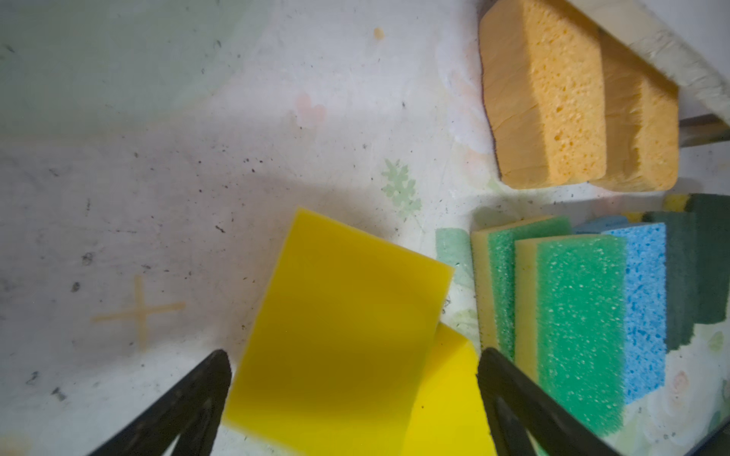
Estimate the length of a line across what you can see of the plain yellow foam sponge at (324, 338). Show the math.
Physical size ~ 6.7 cm
Edge pixels: (258, 314), (421, 375)
Size in pixels = sqrt((421 - 258)**2 + (375 - 314)**2) = 174 px
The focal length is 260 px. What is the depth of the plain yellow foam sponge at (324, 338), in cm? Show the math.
Distance from the camera = focal length * physical size / size in pixels = 260 * 6.7 / 174 = 10.0 cm
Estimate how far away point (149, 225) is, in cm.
11.4
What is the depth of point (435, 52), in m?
0.159
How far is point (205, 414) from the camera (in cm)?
8.3
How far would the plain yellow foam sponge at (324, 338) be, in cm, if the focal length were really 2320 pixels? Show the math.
Distance from the camera = focal length * physical size / size in pixels = 2320 * 6.7 / 174 = 89.3 cm
